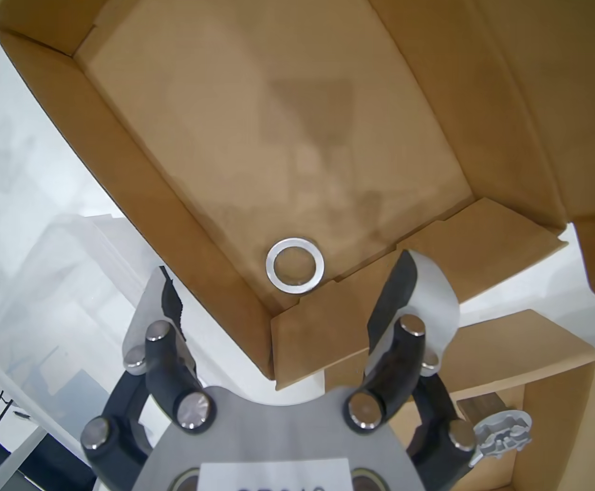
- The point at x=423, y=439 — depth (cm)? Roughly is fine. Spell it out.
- Six centimetres
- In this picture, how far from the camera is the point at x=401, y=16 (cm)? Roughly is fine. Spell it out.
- Thirteen centimetres
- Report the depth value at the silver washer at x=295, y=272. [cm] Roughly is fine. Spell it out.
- Twenty centimetres
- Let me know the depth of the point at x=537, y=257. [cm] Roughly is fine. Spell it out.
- Thirteen centimetres
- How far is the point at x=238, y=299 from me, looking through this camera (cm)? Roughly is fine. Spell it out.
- Eighteen centimetres
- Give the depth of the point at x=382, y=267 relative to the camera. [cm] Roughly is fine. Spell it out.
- Nineteen centimetres
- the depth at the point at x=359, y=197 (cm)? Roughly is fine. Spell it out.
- Eighteen centimetres
